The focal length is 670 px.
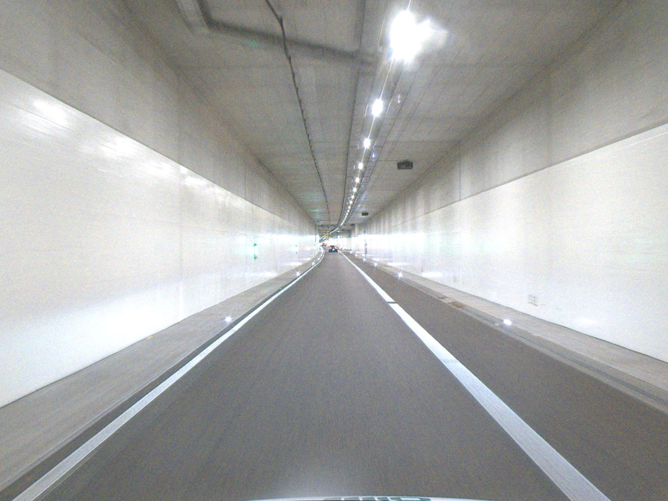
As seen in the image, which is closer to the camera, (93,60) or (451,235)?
(93,60)

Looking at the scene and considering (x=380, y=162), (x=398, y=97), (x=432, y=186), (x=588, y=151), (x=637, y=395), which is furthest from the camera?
(x=432, y=186)

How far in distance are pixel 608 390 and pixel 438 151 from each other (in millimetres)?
19149

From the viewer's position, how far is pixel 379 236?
227ft

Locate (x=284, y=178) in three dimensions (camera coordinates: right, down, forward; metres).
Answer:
(-2.53, -3.56, 34.76)

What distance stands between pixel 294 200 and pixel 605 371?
4272cm

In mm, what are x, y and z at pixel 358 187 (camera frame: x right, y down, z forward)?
(1467, -3617, 40428)

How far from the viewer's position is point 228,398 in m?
6.89

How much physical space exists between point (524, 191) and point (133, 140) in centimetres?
908

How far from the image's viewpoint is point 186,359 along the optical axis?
9.19m

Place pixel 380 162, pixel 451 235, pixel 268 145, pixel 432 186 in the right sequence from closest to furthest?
pixel 268 145, pixel 451 235, pixel 380 162, pixel 432 186

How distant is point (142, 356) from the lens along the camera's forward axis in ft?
30.5

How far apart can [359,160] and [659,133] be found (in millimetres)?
19434

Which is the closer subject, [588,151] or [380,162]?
[588,151]

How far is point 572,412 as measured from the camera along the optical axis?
21.1ft

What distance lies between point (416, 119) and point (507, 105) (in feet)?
9.91

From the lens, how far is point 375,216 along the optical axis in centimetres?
7408

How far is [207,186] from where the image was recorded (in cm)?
1643

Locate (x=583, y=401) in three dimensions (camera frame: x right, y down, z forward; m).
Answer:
(2.56, 1.47, 6.92)

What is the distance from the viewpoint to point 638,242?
9.79m

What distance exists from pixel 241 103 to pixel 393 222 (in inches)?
1414

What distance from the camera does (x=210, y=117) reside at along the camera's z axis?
17.1 m

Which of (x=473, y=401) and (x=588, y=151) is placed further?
(x=588, y=151)
